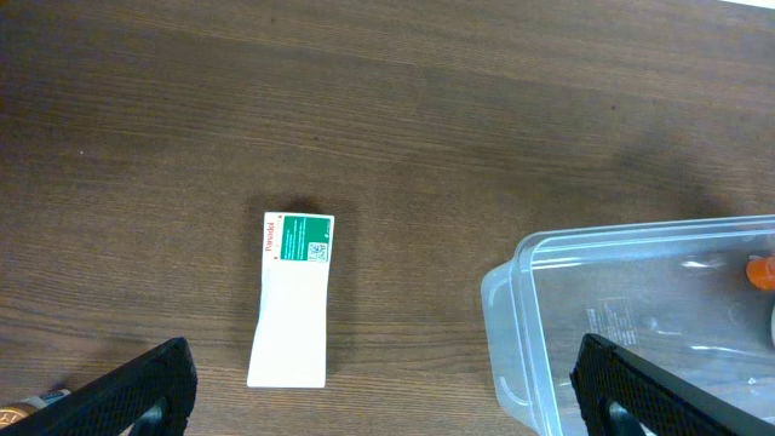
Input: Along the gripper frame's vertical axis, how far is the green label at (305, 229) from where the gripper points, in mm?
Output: 61 millimeters down
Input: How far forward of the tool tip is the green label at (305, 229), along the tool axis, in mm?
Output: approximately 183 millimeters
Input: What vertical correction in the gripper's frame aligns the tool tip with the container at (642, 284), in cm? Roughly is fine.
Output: 13 centimeters down
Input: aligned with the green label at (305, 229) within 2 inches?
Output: no
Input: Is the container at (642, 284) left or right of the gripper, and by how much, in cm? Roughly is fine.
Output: 22 centimeters to the right
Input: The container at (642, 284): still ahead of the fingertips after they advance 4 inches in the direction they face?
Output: yes
